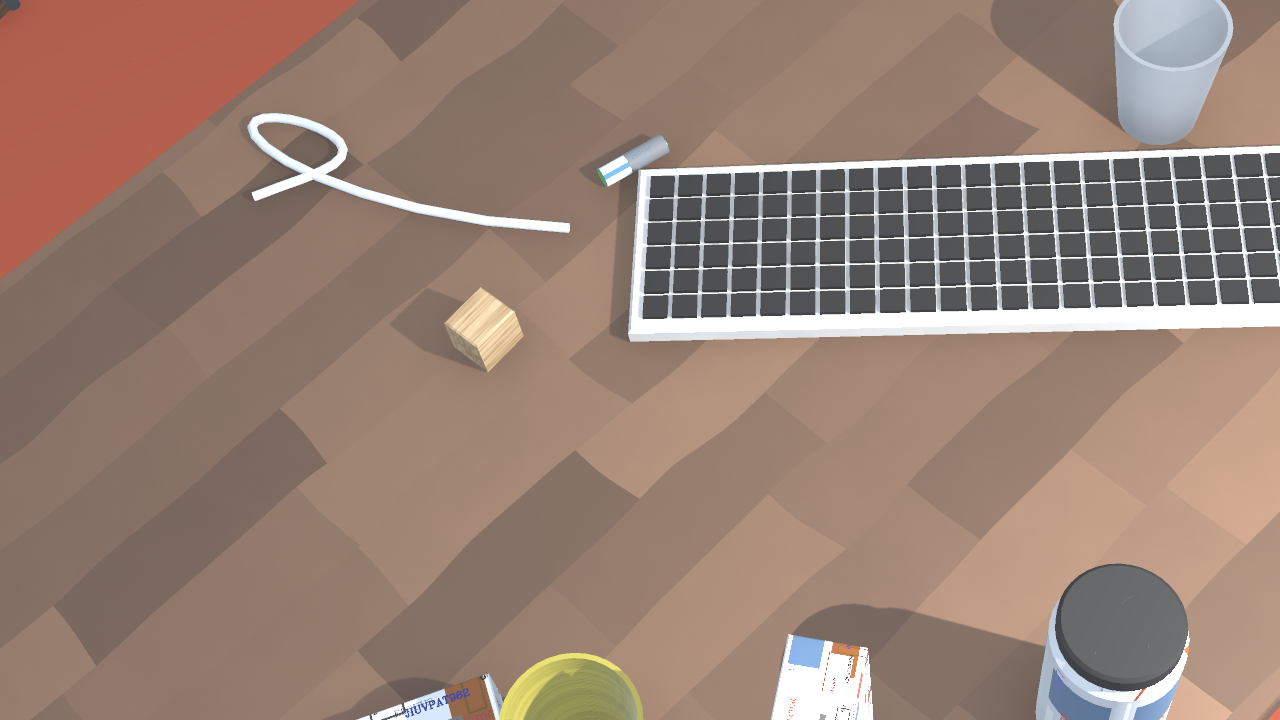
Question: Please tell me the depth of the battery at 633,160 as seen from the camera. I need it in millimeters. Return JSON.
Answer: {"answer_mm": 1224}

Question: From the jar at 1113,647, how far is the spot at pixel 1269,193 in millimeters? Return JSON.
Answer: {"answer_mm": 404}

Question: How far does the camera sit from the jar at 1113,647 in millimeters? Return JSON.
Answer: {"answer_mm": 870}

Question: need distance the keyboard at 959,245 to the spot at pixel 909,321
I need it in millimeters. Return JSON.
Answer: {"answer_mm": 63}

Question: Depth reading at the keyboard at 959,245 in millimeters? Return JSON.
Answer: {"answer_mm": 1150}

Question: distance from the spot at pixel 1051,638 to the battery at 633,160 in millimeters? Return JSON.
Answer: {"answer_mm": 477}

